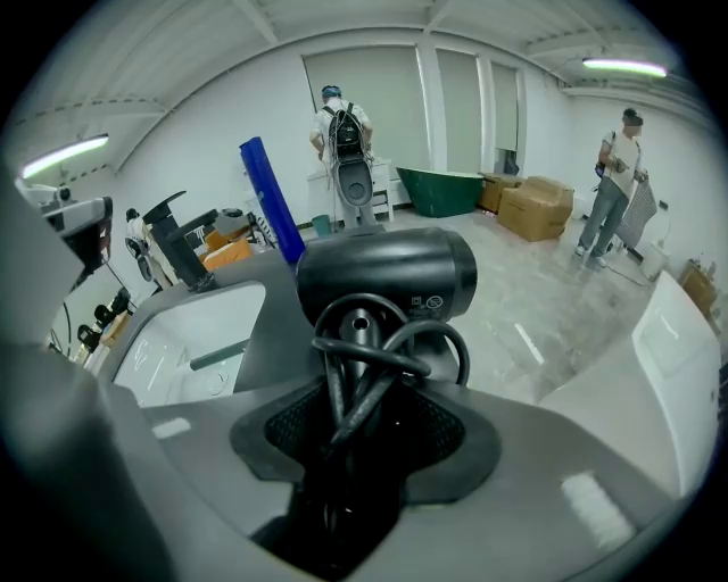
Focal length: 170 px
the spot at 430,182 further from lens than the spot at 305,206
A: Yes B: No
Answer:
B
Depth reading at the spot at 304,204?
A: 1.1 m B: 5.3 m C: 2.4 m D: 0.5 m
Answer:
C
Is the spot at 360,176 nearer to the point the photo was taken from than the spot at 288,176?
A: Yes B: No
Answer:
A
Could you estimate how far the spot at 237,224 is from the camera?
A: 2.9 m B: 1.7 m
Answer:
B
